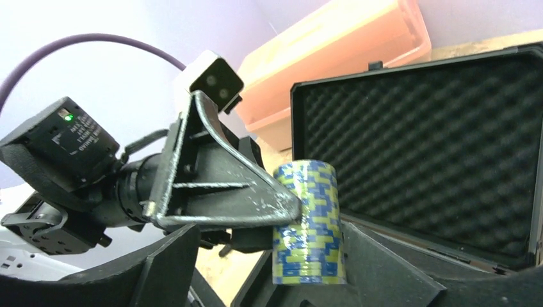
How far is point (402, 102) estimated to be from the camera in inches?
13.41

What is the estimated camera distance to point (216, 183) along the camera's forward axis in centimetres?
16.8

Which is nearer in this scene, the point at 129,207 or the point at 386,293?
the point at 386,293

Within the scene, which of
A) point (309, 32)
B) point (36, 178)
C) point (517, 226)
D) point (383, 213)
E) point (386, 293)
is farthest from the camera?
point (309, 32)

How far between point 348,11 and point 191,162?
0.46m

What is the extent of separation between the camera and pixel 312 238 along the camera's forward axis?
143mm

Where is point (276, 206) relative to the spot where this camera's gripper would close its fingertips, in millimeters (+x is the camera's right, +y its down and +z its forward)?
(2, -9, 3)

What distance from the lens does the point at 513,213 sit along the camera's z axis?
270 mm

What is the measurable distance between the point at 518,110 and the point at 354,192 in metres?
0.22

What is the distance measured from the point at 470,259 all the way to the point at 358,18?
1.277 feet

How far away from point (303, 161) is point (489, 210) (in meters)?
0.25

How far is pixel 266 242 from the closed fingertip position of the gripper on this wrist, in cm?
5.5

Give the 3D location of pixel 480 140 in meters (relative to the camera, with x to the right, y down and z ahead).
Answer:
(0.210, -0.017, 0.283)

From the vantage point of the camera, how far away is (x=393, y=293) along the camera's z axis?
0.09 meters

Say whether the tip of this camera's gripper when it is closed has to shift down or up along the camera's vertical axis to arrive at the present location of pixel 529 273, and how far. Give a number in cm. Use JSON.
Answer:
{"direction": "up", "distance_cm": 1.8}

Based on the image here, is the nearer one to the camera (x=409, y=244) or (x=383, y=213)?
(x=409, y=244)

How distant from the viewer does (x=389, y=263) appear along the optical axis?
88 mm

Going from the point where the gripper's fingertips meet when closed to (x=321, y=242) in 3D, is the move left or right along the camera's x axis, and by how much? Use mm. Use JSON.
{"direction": "right", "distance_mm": 25}

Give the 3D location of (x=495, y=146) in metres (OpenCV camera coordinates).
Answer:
(0.219, -0.011, 0.273)

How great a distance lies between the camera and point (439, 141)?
316 mm

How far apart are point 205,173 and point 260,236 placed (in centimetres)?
6.0

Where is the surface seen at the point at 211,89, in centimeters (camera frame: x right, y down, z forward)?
(-5.7, -5.9, 24.6)

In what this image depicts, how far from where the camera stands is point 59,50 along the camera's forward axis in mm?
598

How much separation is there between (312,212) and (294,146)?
34.8 centimetres

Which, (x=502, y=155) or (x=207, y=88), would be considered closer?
(x=207, y=88)

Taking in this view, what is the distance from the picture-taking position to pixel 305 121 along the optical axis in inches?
19.12

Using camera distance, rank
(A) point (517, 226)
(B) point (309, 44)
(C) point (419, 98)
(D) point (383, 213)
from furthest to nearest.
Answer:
(B) point (309, 44) → (D) point (383, 213) → (C) point (419, 98) → (A) point (517, 226)
